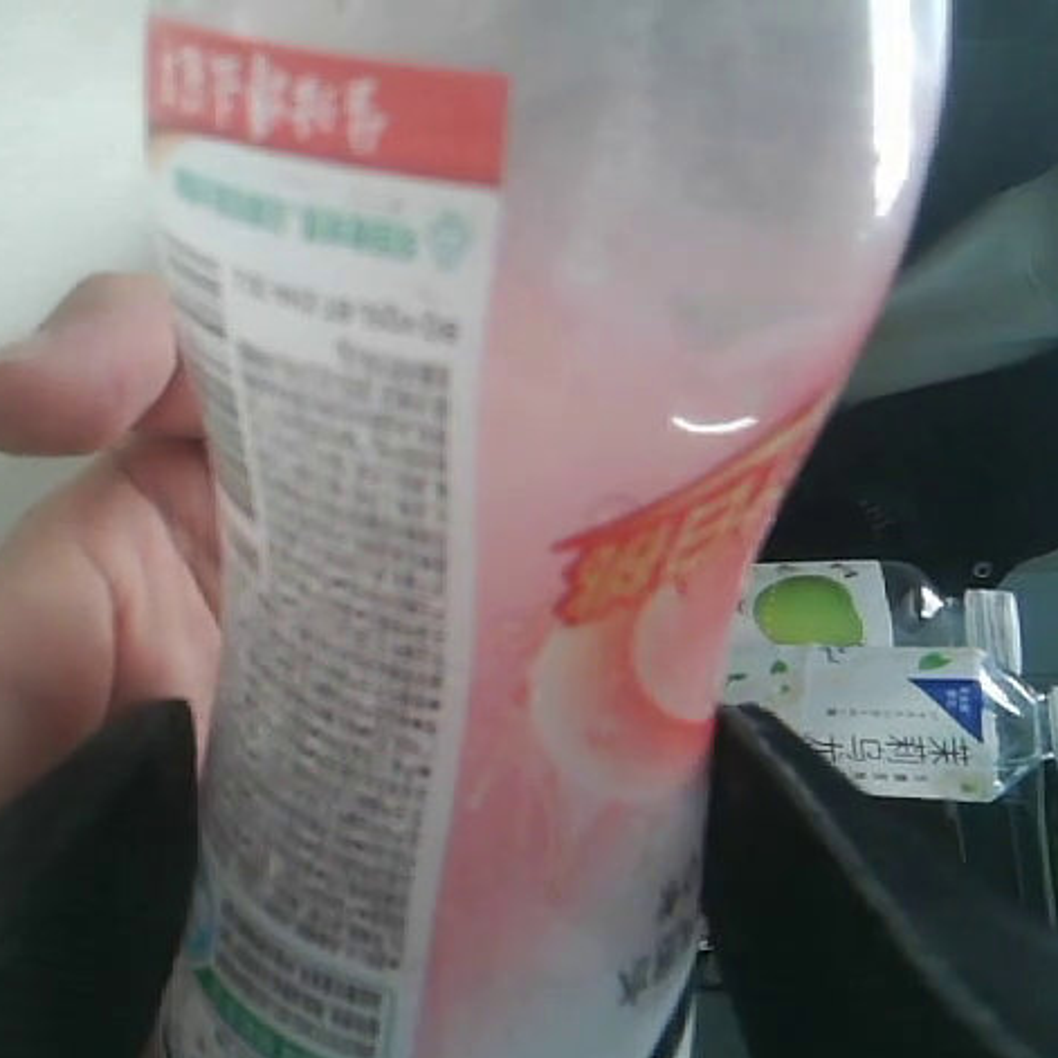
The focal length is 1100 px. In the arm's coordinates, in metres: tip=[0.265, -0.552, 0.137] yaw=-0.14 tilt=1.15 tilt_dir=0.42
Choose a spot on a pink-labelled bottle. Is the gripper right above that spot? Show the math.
Pink-labelled bottle: at (477, 562)
Spot straight below the gripper: left of the image
Offset right in the image ≈ -0.031 m (measured in the arm's xy plane; from this camera angle, the point appears right of the landing spot)
Offset up in the image ≈ 0.021 m
Image right, in the arm's axes = (cos(yaw), sin(yaw)) = (cos(-0.14), sin(-0.14)) = (0.990, -0.140)
Image up, in the arm's axes = (-sin(yaw), cos(yaw)) = (0.140, 0.990)
Move = offset right × image right + offset up × image up = -0.031 × (0.990, -0.140) + 0.021 × (0.140, 0.990) = (-0.028, 0.025) m
Target = tip + move = (0.265, -0.552) + (-0.028, 0.025) = (0.237, -0.527) m
Length of the move = √((-0.028)² + 0.025²) = 0.038 m
Lined up (within 0.02 m)? 0.038 ≥ 0.02, so no
